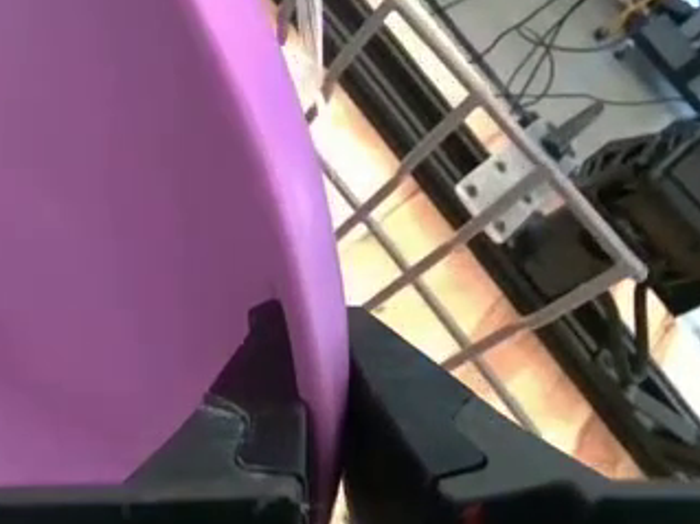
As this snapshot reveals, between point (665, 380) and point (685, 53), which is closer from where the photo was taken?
point (665, 380)

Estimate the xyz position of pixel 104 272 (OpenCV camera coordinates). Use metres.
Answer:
(-0.050, 0.002, 0.139)

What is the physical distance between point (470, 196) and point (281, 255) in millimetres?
443

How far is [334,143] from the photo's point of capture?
477 mm

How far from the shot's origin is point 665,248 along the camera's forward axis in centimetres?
45.7

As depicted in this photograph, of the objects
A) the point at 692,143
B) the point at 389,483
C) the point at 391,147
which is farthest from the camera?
the point at 391,147

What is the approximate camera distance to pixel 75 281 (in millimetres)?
145

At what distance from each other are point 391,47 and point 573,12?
2.867 m

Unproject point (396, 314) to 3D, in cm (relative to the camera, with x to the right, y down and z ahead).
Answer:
(2.6, 3.1, 43.6)

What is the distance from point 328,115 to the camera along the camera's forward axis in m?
0.486

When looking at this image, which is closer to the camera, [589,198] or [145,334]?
[145,334]

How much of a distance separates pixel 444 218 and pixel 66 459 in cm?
38.5

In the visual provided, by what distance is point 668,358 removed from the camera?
0.605 metres

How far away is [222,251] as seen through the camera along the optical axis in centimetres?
11.5

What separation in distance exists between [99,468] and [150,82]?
0.301 ft

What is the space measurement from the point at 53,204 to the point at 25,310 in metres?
0.031

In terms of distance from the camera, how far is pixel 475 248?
0.512 m

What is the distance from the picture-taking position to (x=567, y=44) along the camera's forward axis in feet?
9.466

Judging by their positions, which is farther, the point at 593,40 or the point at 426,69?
the point at 593,40

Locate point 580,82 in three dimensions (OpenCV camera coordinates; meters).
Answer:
(0.854, -0.682, 2.781)

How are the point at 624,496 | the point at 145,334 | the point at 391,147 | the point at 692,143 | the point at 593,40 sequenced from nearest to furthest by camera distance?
the point at 624,496
the point at 145,334
the point at 692,143
the point at 391,147
the point at 593,40

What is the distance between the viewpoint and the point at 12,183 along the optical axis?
0.468 feet

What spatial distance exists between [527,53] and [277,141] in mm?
2743
